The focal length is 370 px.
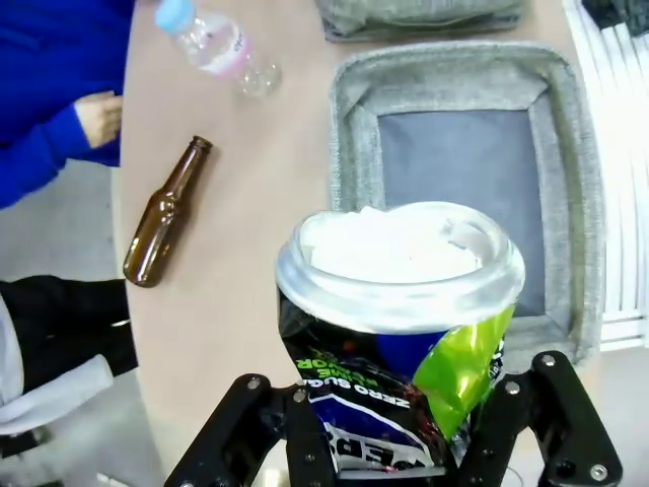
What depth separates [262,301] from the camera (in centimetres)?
39.3

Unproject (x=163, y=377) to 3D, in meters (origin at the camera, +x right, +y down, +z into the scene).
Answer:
(-0.209, 0.168, 0.428)

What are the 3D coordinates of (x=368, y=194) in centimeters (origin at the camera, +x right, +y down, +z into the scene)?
(4.3, -5.3, 35.1)

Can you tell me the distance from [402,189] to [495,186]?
0.09 metres

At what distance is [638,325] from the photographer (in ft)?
1.02

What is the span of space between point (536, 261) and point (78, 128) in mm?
578

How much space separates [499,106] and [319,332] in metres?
0.31

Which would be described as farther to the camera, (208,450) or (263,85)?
(263,85)

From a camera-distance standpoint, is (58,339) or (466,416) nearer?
(466,416)

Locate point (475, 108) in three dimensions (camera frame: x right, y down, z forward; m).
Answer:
(0.143, -0.133, 0.311)

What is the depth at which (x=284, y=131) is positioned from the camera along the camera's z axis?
375 mm

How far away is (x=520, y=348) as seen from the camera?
0.28 m

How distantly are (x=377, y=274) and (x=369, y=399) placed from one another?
0.03 m

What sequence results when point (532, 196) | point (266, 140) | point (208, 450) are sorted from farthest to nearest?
point (266, 140) → point (532, 196) → point (208, 450)

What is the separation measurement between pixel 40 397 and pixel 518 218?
959mm

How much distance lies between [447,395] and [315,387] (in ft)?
0.12

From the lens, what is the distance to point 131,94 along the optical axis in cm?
41.2

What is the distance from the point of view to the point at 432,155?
33.4 cm

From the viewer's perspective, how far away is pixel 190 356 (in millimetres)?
417

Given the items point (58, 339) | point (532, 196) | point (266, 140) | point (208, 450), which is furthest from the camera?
point (58, 339)

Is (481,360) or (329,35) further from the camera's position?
(329,35)

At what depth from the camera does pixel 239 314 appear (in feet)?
1.31

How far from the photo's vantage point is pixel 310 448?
8.4 cm
